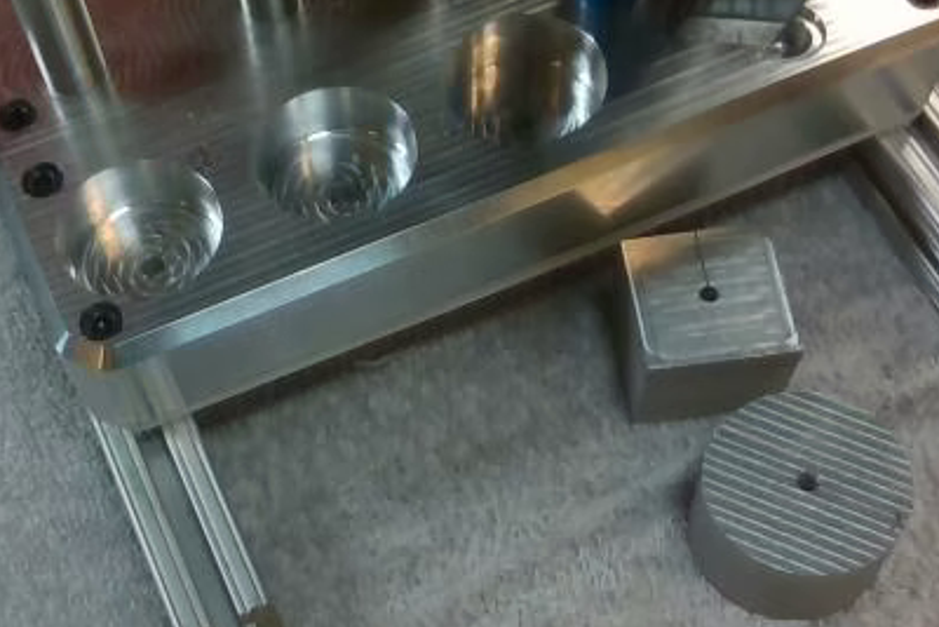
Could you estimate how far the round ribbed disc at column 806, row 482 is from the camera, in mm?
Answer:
342 millimetres
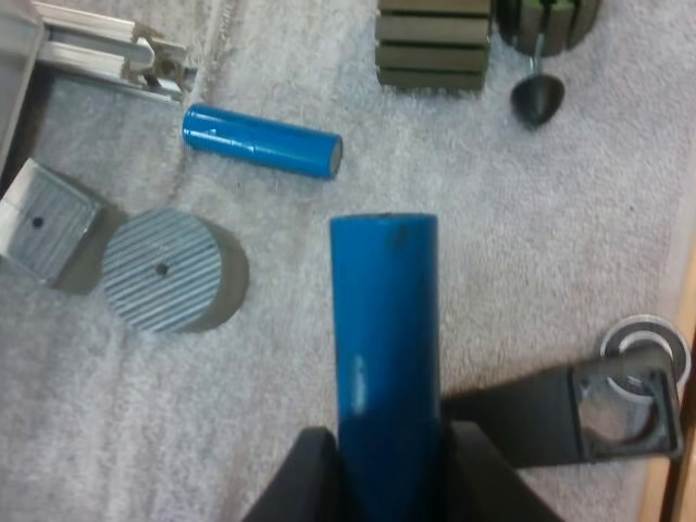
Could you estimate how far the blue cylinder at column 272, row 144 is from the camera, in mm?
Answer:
264 millimetres
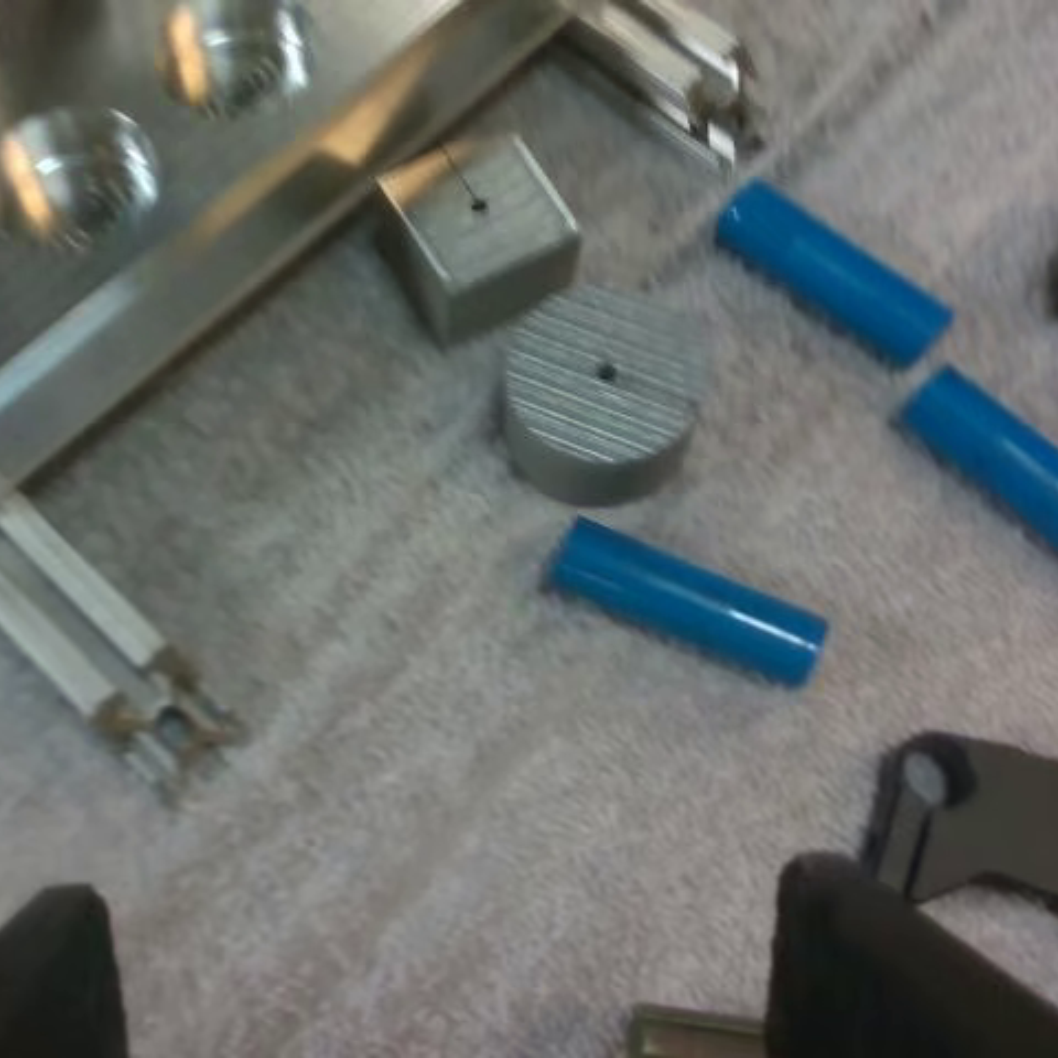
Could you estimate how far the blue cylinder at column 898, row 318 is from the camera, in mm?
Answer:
341 millimetres
